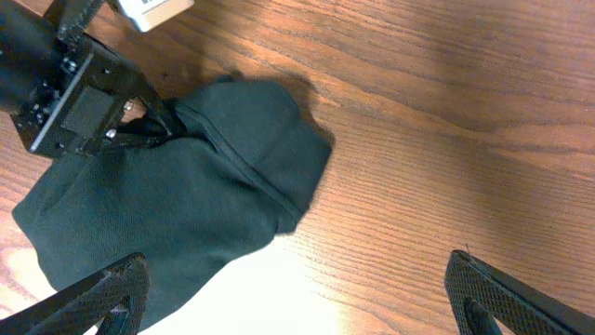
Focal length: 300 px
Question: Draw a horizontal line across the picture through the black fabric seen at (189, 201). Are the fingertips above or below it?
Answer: Below.

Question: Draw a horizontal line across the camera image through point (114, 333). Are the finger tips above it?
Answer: Yes.

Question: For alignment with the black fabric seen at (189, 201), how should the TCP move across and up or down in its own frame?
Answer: 85 mm left / 54 mm down.

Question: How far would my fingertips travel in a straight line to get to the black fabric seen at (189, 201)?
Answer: 167 mm.

